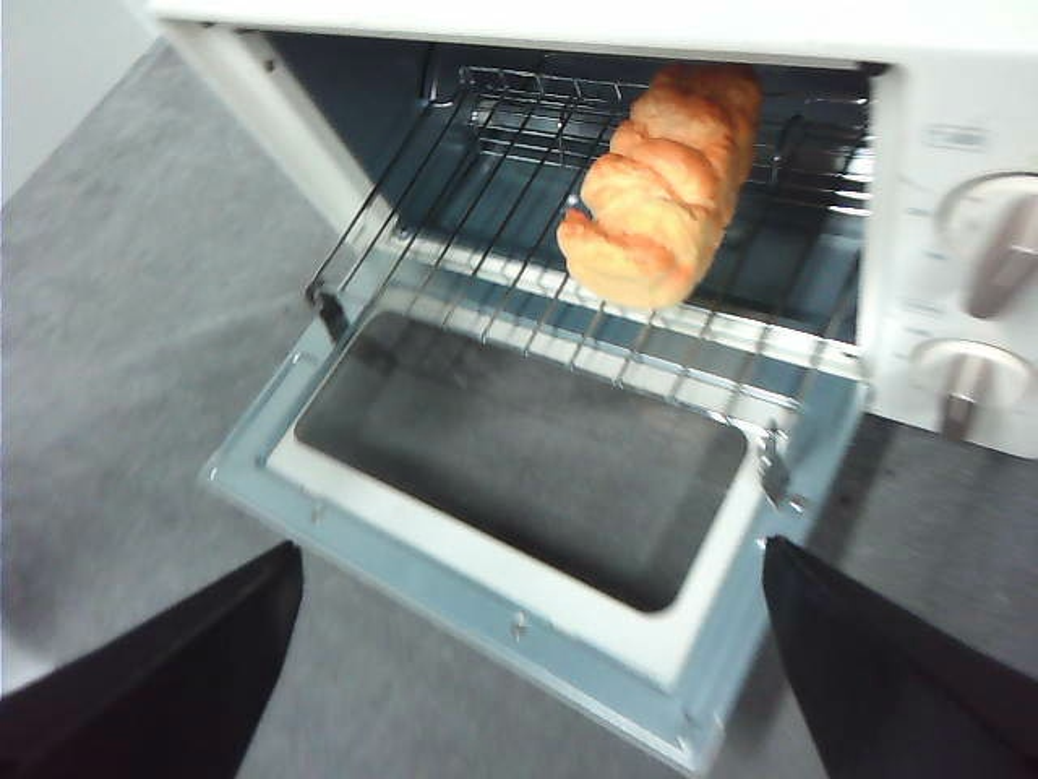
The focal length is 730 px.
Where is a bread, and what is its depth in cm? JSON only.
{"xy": [660, 195], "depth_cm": 27.4}
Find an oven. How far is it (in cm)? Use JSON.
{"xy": [560, 469], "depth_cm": 36.7}
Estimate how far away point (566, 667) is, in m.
0.281
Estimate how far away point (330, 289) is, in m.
0.406
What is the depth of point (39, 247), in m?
0.641
